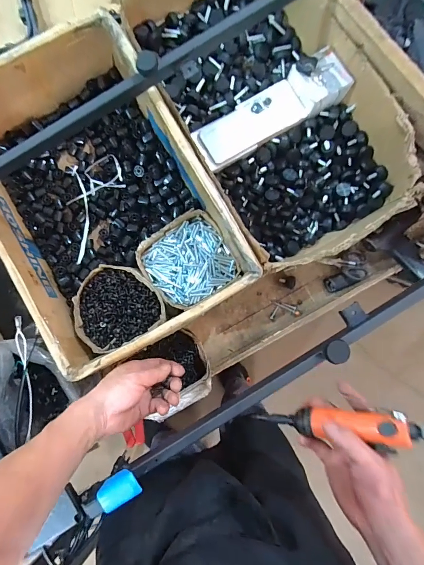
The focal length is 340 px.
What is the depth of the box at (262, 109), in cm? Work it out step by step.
Opposite edges: (198, 150), (345, 67)
True size: about 31.1 cm
Size in pixels = sqrt((345 - 198)^2 + (150 - 67)^2) = 169 px
Depth = focal length * true size / size in pixels = 340 * 31.1 / 169 = 62.6 cm
